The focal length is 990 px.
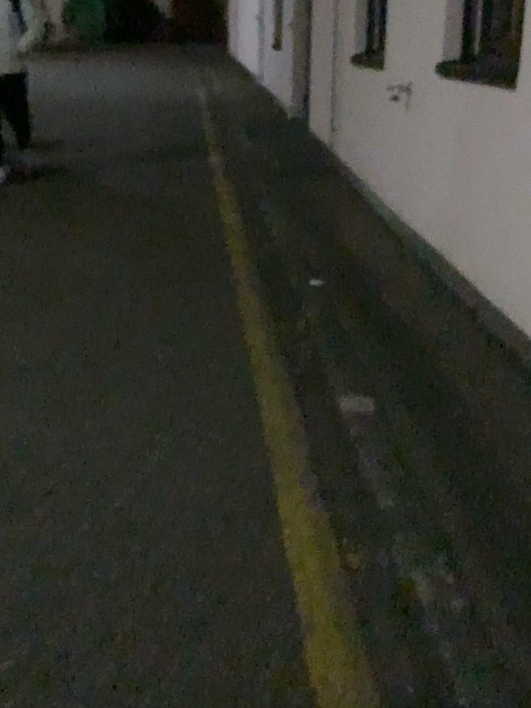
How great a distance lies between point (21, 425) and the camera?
130 inches

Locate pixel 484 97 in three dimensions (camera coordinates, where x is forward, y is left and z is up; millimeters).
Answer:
(4129, -915, 1072)

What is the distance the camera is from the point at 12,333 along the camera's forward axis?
4.15m

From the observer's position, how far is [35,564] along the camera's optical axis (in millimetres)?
2511

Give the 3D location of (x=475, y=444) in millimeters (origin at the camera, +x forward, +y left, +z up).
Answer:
(3211, -666, -285)

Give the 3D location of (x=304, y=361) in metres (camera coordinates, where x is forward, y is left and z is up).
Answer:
(3.97, -0.15, -0.03)

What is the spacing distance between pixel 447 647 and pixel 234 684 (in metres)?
0.49

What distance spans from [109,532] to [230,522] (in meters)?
0.33

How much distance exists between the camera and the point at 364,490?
117 inches

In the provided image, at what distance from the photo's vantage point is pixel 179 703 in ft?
6.78

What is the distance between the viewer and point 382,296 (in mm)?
4735

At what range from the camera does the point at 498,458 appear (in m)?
3.11

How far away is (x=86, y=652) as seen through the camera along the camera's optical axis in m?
2.20

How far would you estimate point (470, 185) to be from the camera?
4336 millimetres
